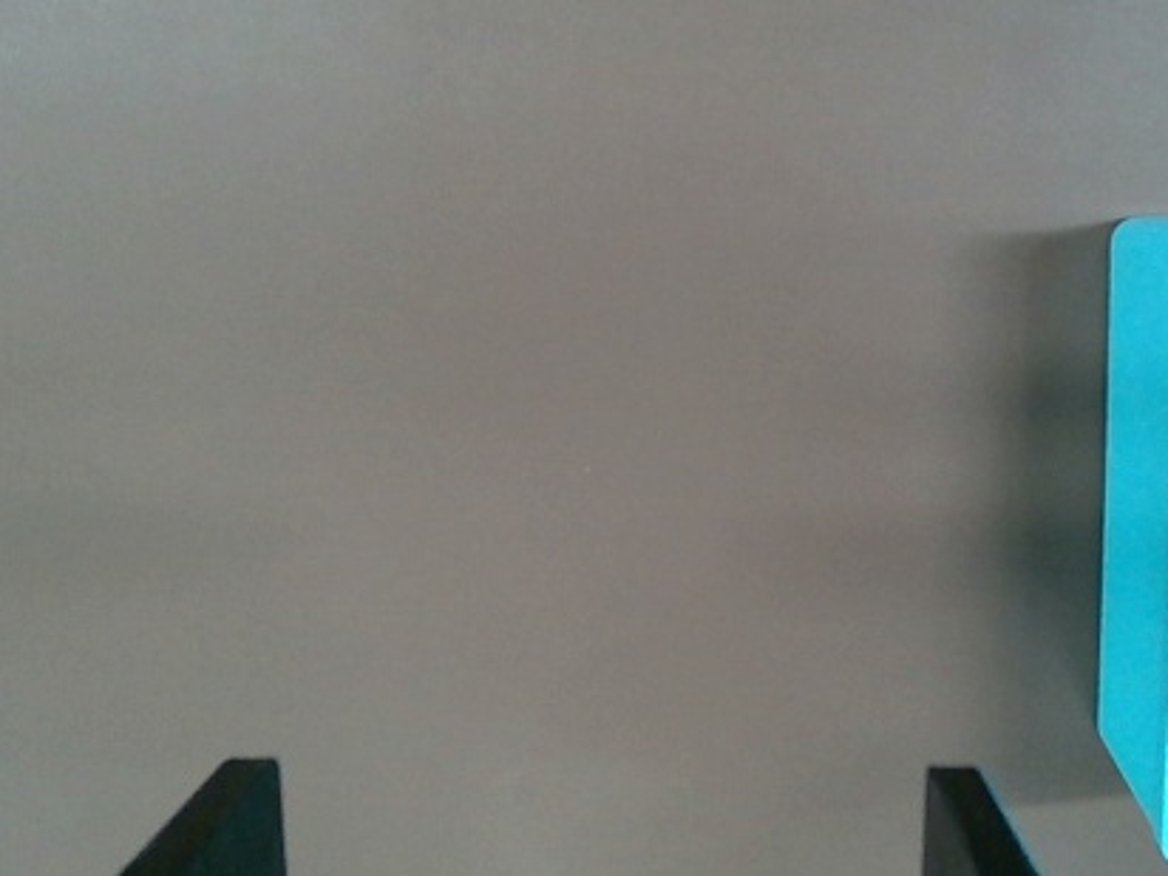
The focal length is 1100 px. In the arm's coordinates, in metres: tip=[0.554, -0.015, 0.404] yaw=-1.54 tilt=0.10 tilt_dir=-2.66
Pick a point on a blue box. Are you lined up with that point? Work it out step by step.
Blue box: at (1143, 497)
Spot straight below the gripper: (622, 341)
Offset right in the image: about 0.255 m
Offset up in the image: about -0.073 m
Image right, in the arm's axes = (cos(yaw), sin(yaw)) = (cos(-1.54), sin(-1.54)) = (0.031, -1.000)
Image up, in the arm's axes = (-sin(yaw), cos(yaw)) = (1.000, 0.031)
Move = offset right * image right + offset up * image up = 0.255 * (0.031, -1.000) + (-0.073) * (1.000, 0.031) = (-0.065, -0.257) m
New position = tip + move = (0.554, -0.015) + (-0.065, -0.257) = (0.489, -0.272) m
Distance to move = sqrt((-0.065)^2 + (-0.257)^2) = 0.265 m
Lined up (within 0.02 m)? 0.265 >= 0.02, so no
